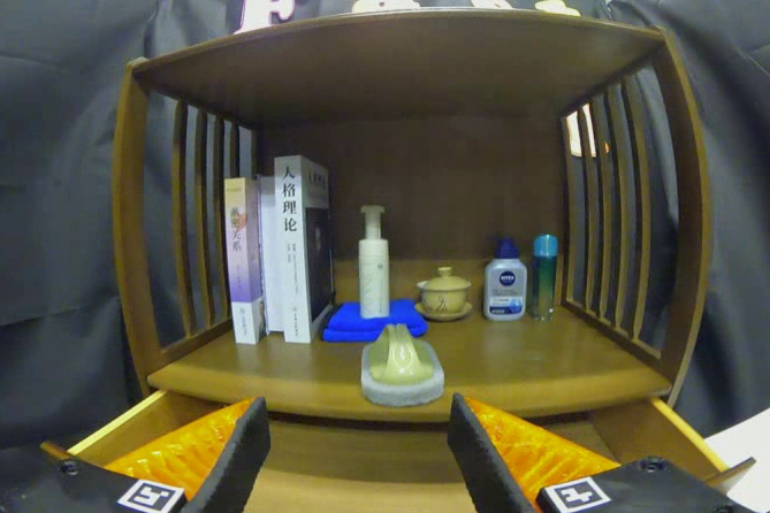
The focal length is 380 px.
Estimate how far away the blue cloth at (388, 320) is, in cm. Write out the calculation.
Real span ≈ 12.3 cm
Edges: (327, 324), (422, 318)
Apparent span = √((422 − 327)² + (324 − 318)²) = 95 px
Distance from the camera = focal length × real span ÷ apparent span = 380 × 12.3 ÷ 95 = 49.2 cm
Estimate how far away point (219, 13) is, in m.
0.889
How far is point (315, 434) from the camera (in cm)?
41.1
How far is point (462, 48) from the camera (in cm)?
30.9
